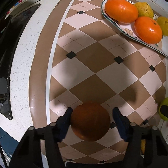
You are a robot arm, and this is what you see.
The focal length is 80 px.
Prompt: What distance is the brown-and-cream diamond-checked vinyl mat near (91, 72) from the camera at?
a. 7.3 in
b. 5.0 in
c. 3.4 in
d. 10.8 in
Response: b

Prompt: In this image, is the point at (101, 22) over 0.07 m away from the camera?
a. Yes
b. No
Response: a

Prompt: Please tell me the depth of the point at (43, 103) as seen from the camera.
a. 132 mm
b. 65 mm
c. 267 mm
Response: a

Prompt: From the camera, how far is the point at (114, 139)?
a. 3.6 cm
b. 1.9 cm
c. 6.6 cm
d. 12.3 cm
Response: d

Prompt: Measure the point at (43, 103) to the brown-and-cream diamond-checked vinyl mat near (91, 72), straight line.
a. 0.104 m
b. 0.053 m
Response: a

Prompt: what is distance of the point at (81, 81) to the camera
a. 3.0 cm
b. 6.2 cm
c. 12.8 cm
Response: c

